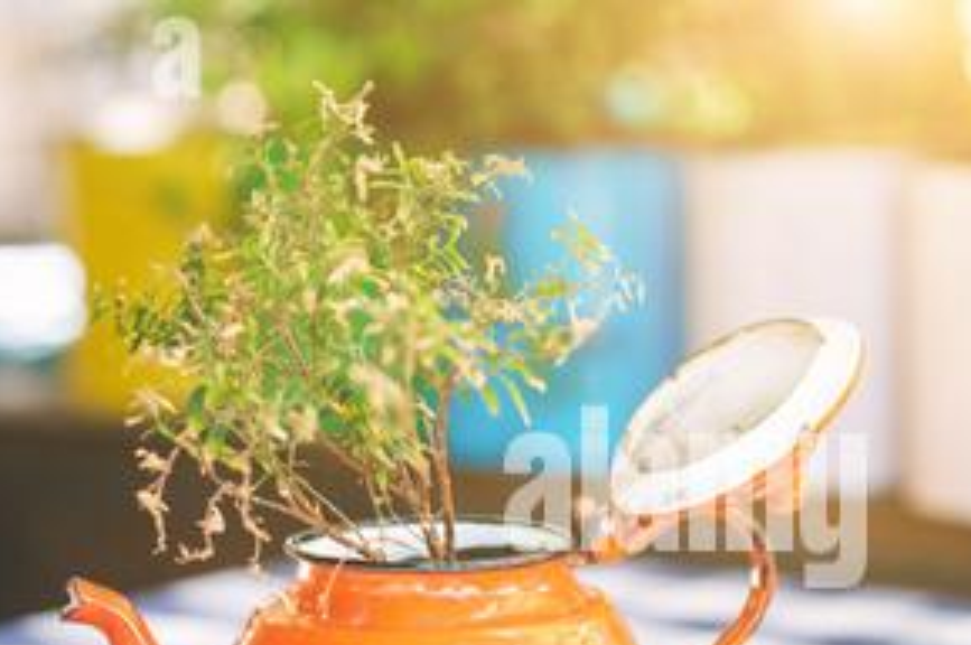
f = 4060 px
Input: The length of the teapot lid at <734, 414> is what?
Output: Roughly 10 centimetres at its longest.
